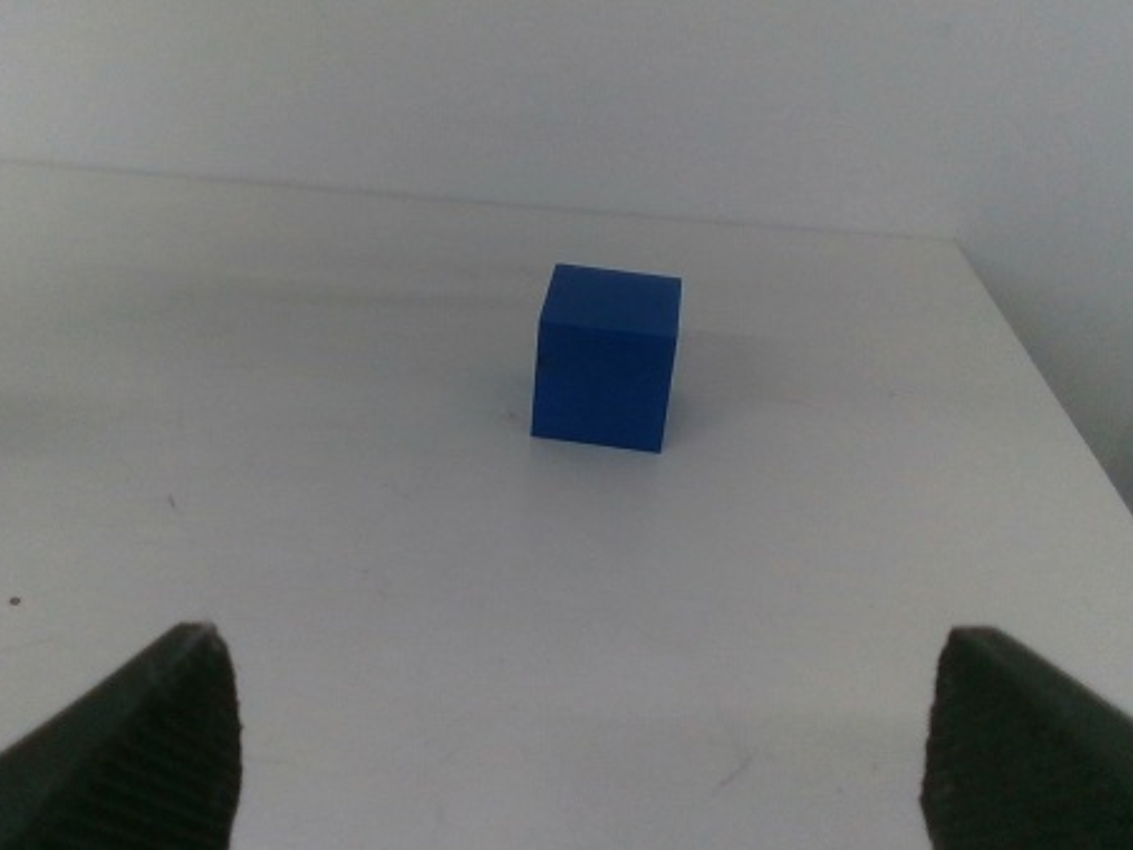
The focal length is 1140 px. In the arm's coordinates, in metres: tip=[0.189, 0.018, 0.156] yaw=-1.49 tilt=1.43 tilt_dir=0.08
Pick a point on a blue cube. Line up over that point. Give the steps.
Blue cube: at (609, 356)
Going straight down, the gripper lands: below the picture
Error right in the picture ≈ 0.027 m
Error up in the picture ≈ 0.288 m
Picture right, in the arm's axes = (cos(yaw), sin(yaw)) = (cos(-1.49), sin(-1.49)) = (0.081, -0.997)
Picture up, in the arm's axes = (-sin(yaw), cos(yaw)) = (0.997, 0.081)
Move = error right × picture right + error up × picture up = 0.027 × (0.081, -0.997) + 0.288 × (0.997, 0.081) = (0.289, -0.004) m
Goal = tip + move = (0.189, 0.018) + (0.289, -0.004) = (0.478, 0.014) m
Length of the move = √(0.289² + (-0.004)²) = 0.289 m
Lined up to begin with (within 0.02 m)? 0.289 ≥ 0.02, so no
